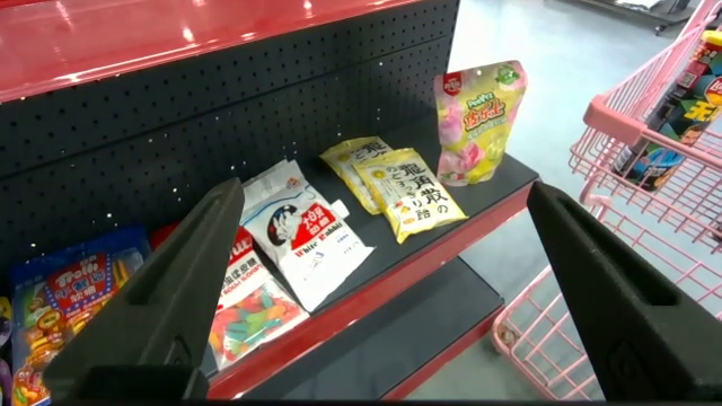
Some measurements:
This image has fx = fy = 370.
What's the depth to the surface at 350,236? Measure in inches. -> 21.4 inches
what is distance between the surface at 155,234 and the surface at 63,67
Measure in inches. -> 17.9 inches
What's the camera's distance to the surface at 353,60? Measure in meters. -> 0.623 meters
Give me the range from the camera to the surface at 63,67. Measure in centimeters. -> 16.9 centimeters
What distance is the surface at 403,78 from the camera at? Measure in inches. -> 28.1 inches
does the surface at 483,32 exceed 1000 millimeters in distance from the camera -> Yes
